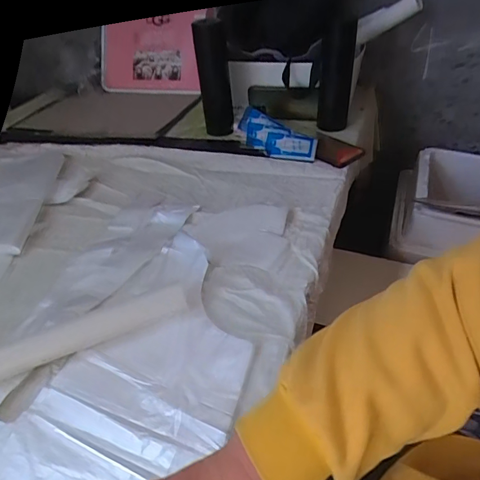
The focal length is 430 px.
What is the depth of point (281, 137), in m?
0.821
